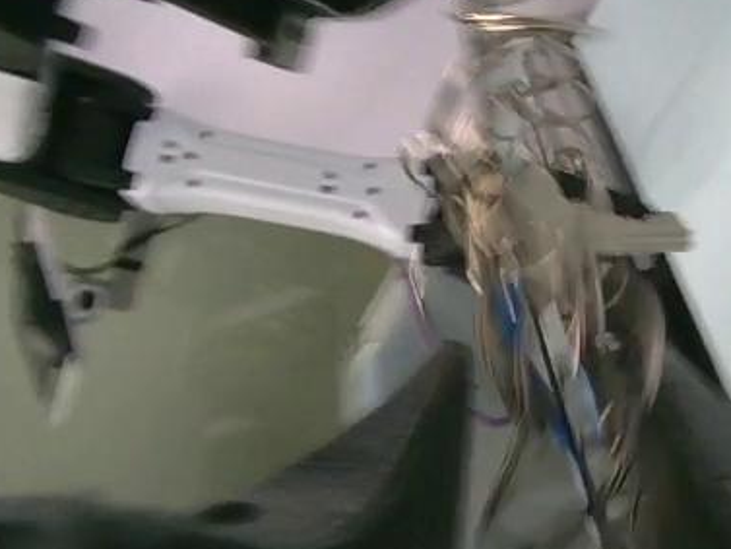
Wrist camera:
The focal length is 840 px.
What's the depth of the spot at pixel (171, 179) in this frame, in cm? 57.0cm
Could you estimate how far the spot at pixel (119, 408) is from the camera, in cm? 204.9cm
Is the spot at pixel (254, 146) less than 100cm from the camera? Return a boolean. True
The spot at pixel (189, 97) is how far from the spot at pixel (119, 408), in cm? 130.3cm
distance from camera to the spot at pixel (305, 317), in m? 2.094m
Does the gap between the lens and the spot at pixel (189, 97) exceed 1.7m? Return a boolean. False
